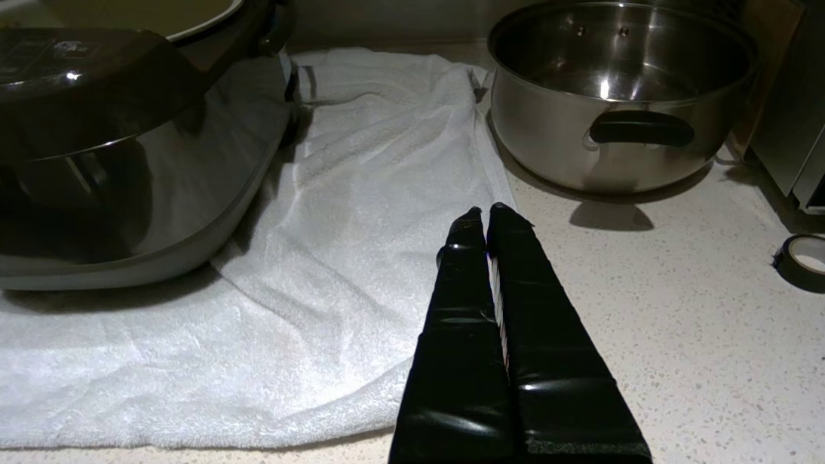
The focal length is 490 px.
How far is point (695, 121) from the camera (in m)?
0.41
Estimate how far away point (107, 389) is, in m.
0.35
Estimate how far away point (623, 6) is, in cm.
56.9
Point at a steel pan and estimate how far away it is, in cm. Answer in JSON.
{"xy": [621, 84], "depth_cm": 58.1}
